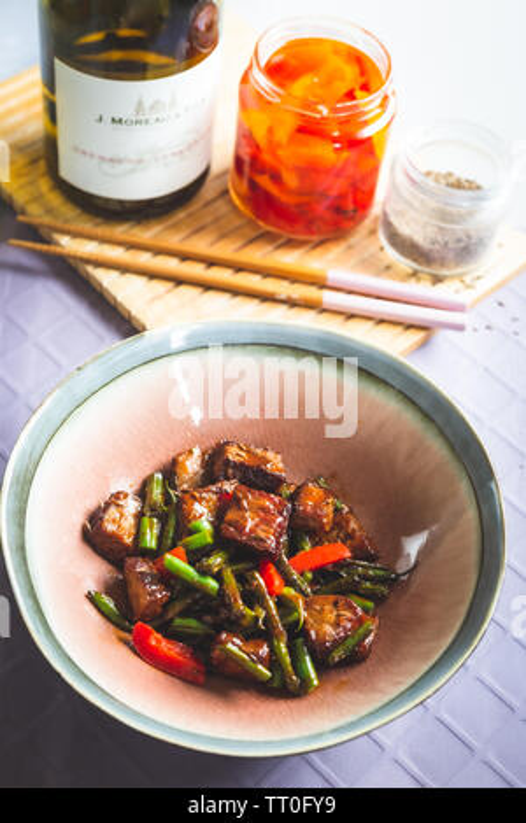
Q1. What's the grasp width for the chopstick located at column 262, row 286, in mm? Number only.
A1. 9

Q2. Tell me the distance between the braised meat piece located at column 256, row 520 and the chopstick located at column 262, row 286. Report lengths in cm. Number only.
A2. 19.1

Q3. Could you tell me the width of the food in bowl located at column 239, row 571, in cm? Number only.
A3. 12.2

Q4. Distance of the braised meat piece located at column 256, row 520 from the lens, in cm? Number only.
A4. 61.3

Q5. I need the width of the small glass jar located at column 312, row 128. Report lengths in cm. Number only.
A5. 7.5

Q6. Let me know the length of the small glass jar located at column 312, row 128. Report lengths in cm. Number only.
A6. 11.0

